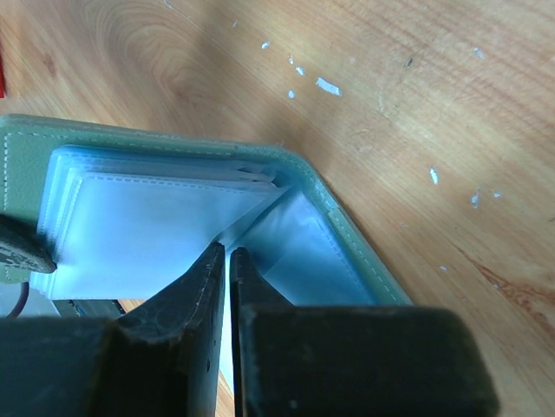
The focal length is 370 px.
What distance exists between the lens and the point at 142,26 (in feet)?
0.500

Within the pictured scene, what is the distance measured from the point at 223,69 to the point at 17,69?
21.7cm

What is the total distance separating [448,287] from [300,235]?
0.046 m

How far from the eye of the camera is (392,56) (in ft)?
0.315

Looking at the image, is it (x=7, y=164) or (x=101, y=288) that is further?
(x=101, y=288)

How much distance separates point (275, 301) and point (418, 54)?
2.69 inches

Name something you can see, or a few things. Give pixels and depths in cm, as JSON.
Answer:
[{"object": "pale pocket sleeves", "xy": [148, 227], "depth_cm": 11.7}]

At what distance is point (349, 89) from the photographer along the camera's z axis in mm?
105

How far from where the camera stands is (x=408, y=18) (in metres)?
0.091

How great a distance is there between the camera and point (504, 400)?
4.11 inches

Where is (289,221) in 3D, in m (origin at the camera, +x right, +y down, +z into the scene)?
(0.004, 0.004, 0.128)

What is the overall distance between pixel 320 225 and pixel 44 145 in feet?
0.272

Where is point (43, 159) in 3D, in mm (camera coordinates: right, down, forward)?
(-63, -13, 94)

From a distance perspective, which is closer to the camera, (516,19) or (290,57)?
(516,19)

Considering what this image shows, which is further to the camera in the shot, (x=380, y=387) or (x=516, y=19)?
(x=516, y=19)

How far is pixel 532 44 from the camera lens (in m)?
0.079

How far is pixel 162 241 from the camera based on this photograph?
0.412 ft

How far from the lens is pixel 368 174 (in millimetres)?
109
